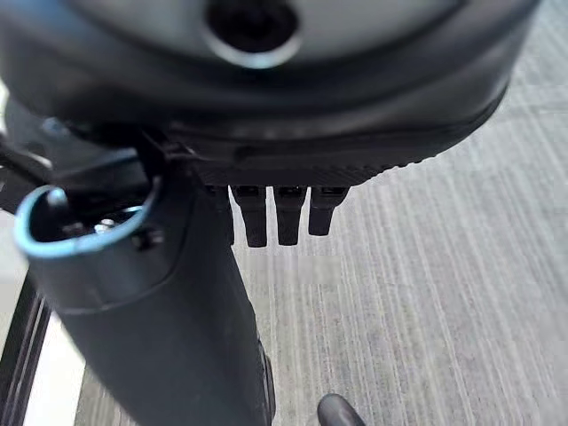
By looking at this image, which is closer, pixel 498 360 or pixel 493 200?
pixel 498 360

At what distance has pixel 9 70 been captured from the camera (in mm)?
44

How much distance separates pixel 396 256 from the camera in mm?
609

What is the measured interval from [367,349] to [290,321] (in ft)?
0.555

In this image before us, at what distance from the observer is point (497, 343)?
1.655 ft

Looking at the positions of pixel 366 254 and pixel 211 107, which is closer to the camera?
pixel 211 107

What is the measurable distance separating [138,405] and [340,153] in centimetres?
8.0

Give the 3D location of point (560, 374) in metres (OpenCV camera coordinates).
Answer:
(0.492, 0.271, 0.465)

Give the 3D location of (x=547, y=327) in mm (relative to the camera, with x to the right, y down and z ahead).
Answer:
(494, 198, 497)

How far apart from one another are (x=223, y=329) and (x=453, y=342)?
60.0cm

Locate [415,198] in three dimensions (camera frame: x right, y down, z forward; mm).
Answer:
(323, -59, 656)

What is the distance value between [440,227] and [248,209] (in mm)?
606

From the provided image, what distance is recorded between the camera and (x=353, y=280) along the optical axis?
60.9 centimetres

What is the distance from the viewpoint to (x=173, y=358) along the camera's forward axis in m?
0.064

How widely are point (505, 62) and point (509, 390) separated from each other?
0.640 m

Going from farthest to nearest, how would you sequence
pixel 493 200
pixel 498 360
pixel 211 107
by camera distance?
pixel 493 200, pixel 498 360, pixel 211 107

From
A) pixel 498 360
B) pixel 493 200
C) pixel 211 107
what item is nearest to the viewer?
pixel 211 107

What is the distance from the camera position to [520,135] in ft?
2.171

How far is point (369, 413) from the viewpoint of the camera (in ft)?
1.662

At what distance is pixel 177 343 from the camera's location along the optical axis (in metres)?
0.063

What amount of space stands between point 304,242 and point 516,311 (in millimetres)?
443

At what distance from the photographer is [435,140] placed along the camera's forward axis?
0.066 meters
